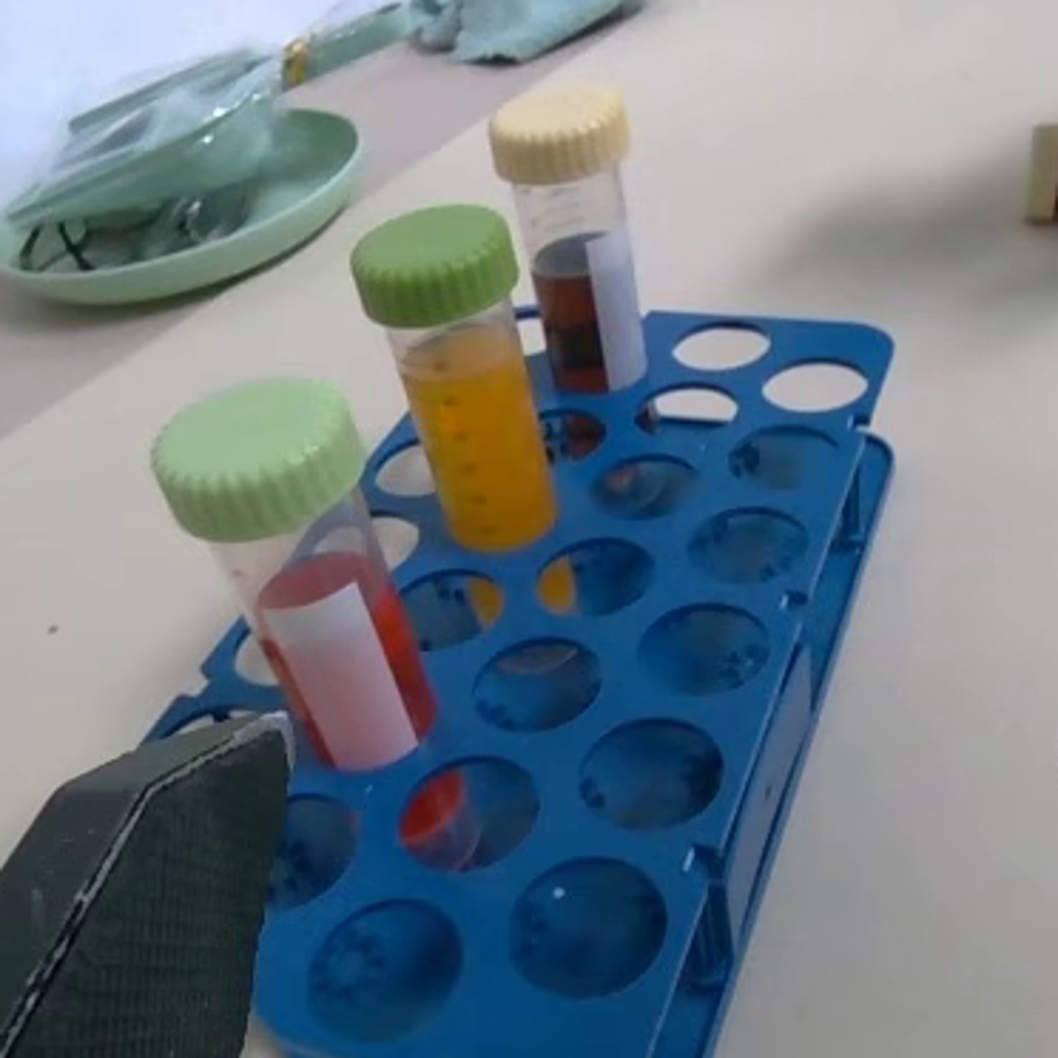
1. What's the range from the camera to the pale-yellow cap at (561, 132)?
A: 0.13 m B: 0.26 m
B
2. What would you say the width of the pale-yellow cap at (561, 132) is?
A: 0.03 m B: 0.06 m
A
